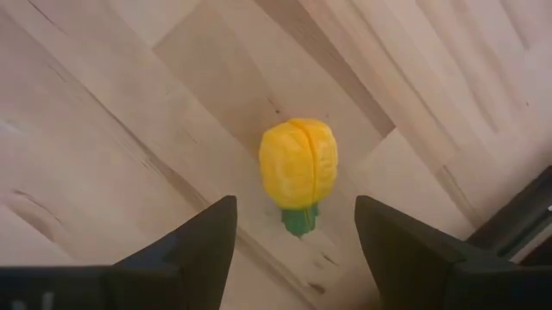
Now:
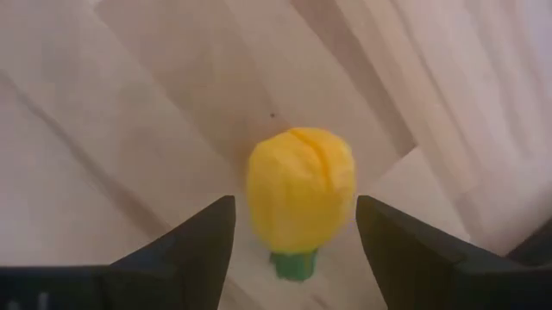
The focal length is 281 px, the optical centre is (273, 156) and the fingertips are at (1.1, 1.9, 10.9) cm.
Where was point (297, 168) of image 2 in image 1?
[291, 143]
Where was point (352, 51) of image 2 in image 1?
[331, 56]
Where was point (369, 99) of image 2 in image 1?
[350, 92]
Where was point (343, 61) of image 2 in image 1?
[325, 65]
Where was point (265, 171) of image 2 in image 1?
[269, 147]
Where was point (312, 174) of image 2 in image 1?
[302, 147]
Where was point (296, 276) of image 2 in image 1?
[301, 229]
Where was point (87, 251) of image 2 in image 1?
[148, 216]
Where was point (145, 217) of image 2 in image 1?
[187, 190]
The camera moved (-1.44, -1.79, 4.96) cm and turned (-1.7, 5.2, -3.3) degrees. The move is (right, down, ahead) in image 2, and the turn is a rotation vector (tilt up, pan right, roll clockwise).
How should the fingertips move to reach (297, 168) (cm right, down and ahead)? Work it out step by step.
Match in image 1: (291, 143)
Lens distortion: small
Without the rotation = (291, 143) rotated by (1.7, -5.2, 3.3) degrees = (266, 135)
Parallax in y = 135 - 168 = -33 px
Pixels from centre = 135 - 156 = -21 px
Depth = (focal length * move down - pixels from centre * move ahead) / parallax = (281 * (-1.79) - (-21) * 4.96) / (-33) = (-502.99 - (-104.16)) / (-33) = -398.83 / (-33) = 12.1 cm
Right of the camera = (x - centre x) * depth / focal length = (297 - 273) * 12.1 / 281 = 1.0 cm
Down from the camera = (y - centre y) * depth / focal length = (168 - 156) * 12.1 / 281 = 0.5 cm
Offset = (right, down, depth) - fingertips = (1.0, 0.5, 12.1) - (1.1, 1.9, 10.9) = (-0.1, -1.4, 1.2) cm
Between the fingers? no
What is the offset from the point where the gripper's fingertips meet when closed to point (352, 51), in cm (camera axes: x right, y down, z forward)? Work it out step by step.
Match in image 1: (331, 56)
Lens distortion: small
Without the rotation = (331, 56) rotated by (1.7, -5.2, 3.3) degrees = (311, 51)
Parallax in x = 311 - 352 = -41 px
Pixels from centre = 311 - 273 = 38 px
Depth = (focal length * move right - pixels from centre * move ahead) / parallax = (281 * (-1.44) - 38 * 4.96) / (-41) = (-404.64 - 188.48) / (-41) = -593.12 / (-41) = 14.5 cm
Right of the camera = (x - centre x) * depth / focal length = (352 - 273) * 14.5 / 281 = 4.1 cm
Down from the camera = (y - centre y) * depth / focal length = (51 - 156) * 14.5 / 281 = -5.4 cm
Offset = (right, down, depth) - fingertips = (4.1, -5.4, 14.5) - (1.1, 1.9, 10.9) = (3.0, -7.3, 3.6) cm
Between the fingers? no
